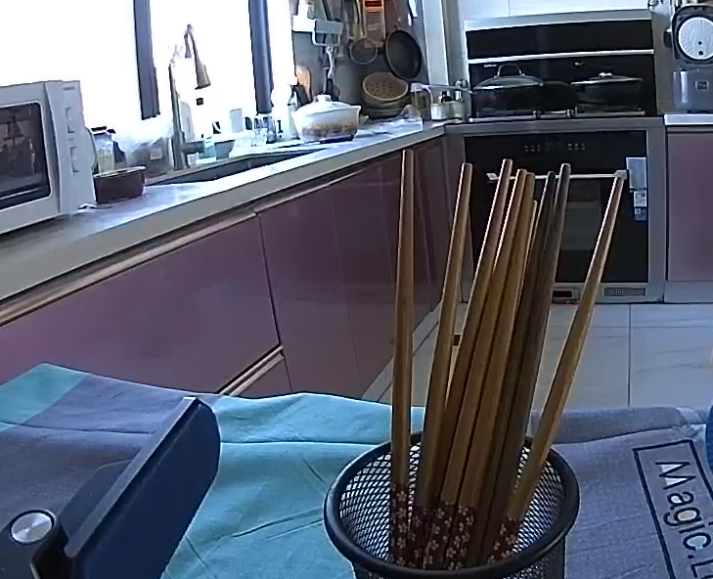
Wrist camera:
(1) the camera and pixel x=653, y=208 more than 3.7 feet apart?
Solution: yes
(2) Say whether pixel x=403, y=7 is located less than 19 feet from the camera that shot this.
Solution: yes
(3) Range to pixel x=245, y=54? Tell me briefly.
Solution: Roughly 7.8 feet from the viewpoint.
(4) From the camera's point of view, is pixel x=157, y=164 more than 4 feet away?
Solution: yes
